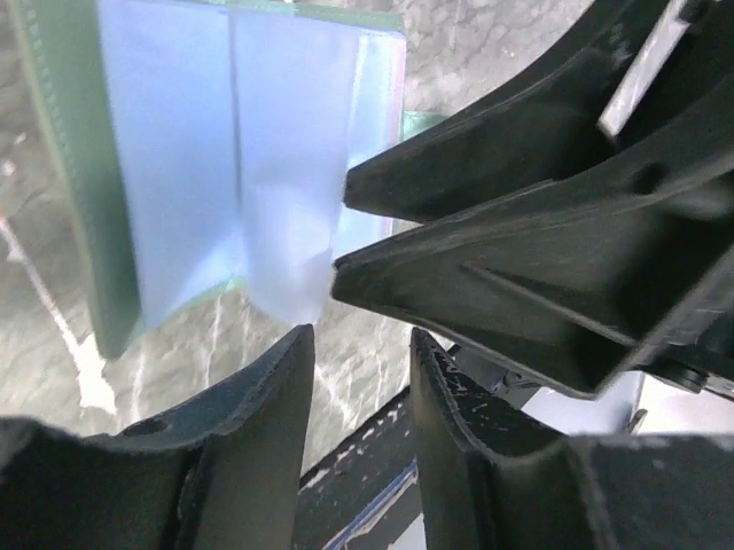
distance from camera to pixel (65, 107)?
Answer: Depth: 5.5 in.
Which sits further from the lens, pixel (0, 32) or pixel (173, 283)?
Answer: I'd go with pixel (173, 283).
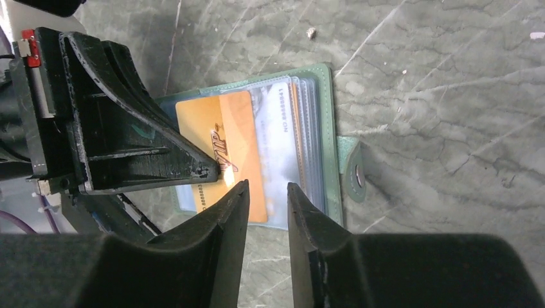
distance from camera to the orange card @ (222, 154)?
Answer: Depth: 7.3 in.
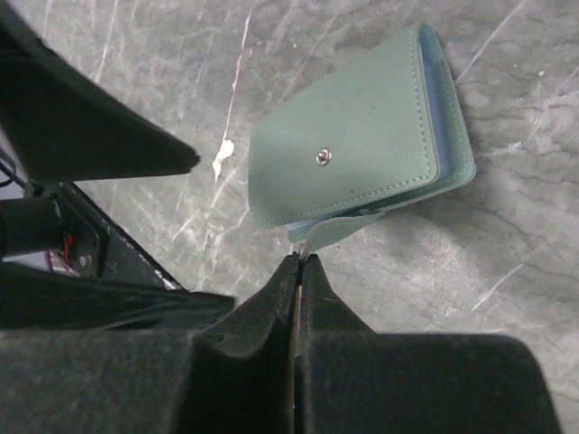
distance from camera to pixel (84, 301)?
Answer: Depth: 4.4 in.
